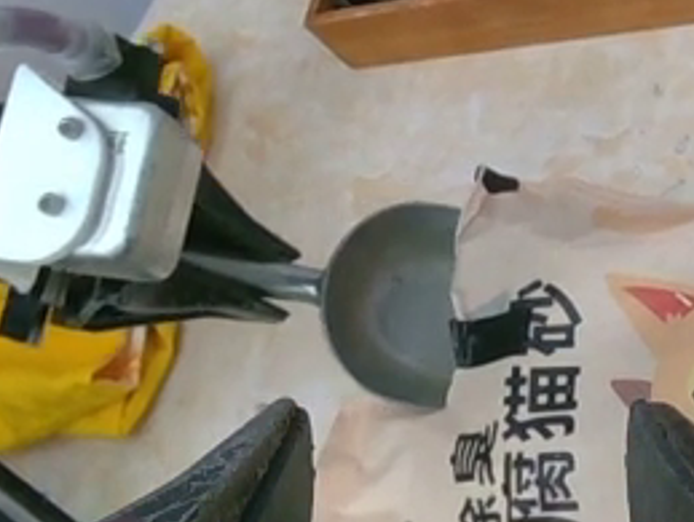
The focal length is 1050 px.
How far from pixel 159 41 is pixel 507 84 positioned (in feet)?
0.820

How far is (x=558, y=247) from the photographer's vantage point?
0.380 m

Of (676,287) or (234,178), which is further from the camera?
(234,178)

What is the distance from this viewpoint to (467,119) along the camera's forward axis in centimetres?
58.6

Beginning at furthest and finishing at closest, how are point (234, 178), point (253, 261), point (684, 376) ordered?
point (234, 178), point (253, 261), point (684, 376)

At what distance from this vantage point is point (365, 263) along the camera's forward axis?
16.67 inches

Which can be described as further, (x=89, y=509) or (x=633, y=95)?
(x=89, y=509)

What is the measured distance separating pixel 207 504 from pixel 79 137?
181 millimetres

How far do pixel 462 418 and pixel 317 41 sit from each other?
1.249 ft

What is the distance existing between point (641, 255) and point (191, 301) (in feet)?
0.519

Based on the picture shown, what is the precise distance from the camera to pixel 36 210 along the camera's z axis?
0.877 ft

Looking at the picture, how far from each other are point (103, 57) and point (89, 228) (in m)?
0.043

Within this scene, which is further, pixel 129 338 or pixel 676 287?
pixel 129 338

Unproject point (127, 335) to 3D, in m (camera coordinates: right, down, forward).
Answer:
(-0.126, 0.044, 0.640)

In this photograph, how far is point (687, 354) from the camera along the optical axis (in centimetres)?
33.8

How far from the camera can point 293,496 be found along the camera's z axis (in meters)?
0.131

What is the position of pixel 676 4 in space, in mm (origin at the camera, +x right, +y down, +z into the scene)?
(163, -128, 505)

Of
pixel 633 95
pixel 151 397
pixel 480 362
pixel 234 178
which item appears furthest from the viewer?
pixel 234 178

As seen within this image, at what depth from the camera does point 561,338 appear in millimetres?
366

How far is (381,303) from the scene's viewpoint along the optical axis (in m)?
0.433

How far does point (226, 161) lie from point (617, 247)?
38.3 centimetres

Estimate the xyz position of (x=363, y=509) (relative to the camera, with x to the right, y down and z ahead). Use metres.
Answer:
(0.007, 0.099, 0.418)

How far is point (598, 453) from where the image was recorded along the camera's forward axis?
13.44 inches
